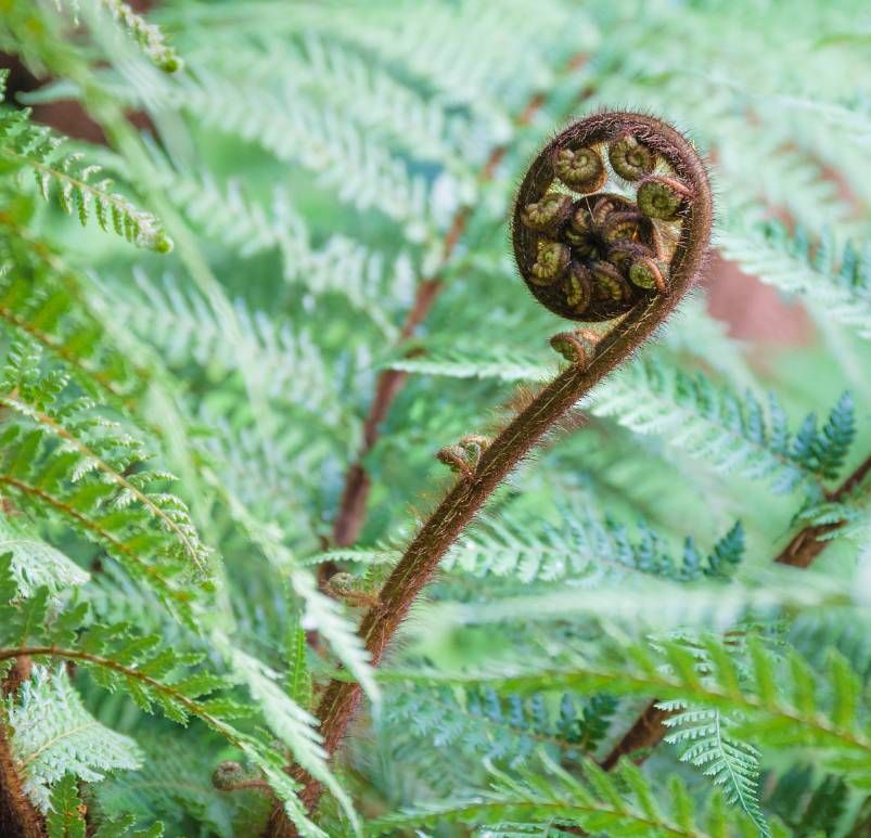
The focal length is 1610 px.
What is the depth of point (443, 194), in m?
0.759
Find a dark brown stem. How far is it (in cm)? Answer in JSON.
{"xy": [640, 736], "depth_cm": 50.5}
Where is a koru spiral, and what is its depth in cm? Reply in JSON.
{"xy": [609, 216], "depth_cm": 43.7}
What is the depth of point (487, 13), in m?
0.823
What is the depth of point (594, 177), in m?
0.436
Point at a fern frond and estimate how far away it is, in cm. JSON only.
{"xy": [687, 415], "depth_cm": 56.3}
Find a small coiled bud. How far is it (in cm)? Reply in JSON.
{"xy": [547, 211], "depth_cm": 43.9}
